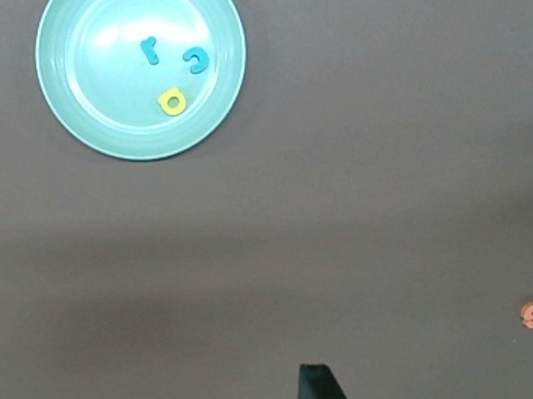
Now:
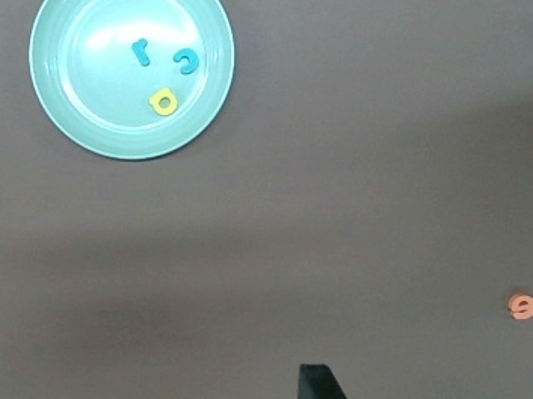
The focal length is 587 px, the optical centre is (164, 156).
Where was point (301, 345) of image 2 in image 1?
[306, 348]
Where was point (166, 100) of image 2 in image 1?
[175, 100]
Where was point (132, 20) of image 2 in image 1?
[141, 17]
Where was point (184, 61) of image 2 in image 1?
[194, 60]
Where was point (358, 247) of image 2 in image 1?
[369, 252]
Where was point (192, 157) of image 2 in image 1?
[200, 159]
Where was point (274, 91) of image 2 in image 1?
[285, 92]
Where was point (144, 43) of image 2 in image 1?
[153, 41]
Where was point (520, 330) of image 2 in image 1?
[531, 338]
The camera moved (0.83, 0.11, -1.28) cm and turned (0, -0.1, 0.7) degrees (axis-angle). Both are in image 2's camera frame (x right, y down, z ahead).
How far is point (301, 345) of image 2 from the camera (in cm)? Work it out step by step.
Same point in image 1: (306, 348)
Lens distortion: small
With the camera's turn undone = (306, 348) rotated by (0, 0.1, -0.7) degrees = (309, 346)
Disparity in x = 309 - 301 = 8 px, too small to triangulate
Depth by eye ~ 61.5 cm
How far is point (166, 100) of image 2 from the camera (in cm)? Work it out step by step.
Same point in image 1: (175, 100)
Lens distortion: small
With the camera's turn undone = (175, 100) rotated by (0, 0.1, -0.7) degrees = (175, 100)
Disparity in x = 175 - 166 = 9 px, too small to triangulate
Depth by eye ~ 58.2 cm
